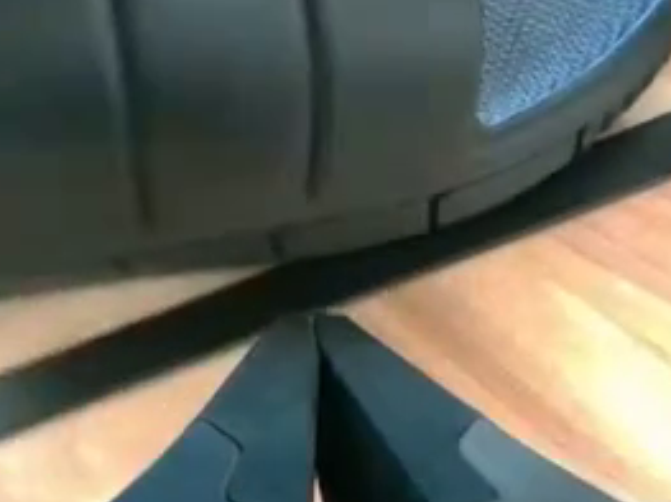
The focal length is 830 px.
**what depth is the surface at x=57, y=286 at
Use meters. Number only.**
0.147

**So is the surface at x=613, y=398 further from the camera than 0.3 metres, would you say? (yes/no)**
No.

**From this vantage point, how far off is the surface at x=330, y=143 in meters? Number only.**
0.105

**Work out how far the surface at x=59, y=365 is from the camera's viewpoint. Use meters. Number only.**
0.143

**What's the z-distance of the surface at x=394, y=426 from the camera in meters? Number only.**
0.075

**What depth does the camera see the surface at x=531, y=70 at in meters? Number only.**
0.123

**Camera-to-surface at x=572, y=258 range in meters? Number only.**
0.143

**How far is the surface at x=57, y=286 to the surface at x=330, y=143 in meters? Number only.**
0.068

